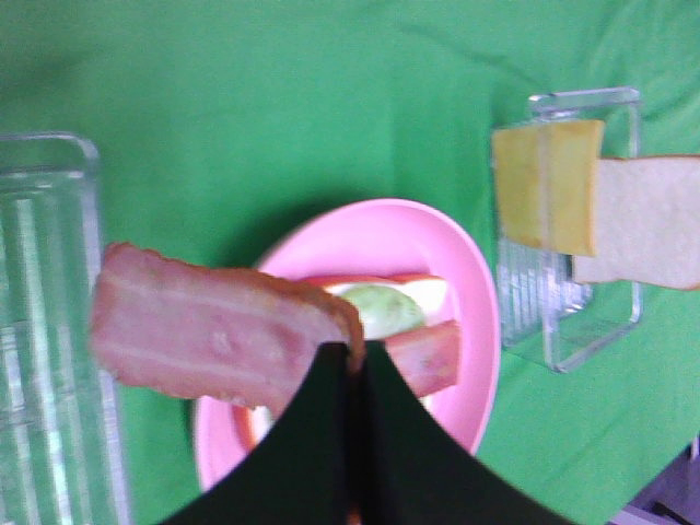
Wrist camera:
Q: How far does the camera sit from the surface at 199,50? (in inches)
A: 10.2 in
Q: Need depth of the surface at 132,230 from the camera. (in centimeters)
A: 24.4 cm
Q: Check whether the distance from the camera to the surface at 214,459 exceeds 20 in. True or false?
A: false
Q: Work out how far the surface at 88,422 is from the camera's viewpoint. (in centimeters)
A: 23.5 cm
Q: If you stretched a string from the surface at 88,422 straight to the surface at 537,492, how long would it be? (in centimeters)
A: 38.2 cm
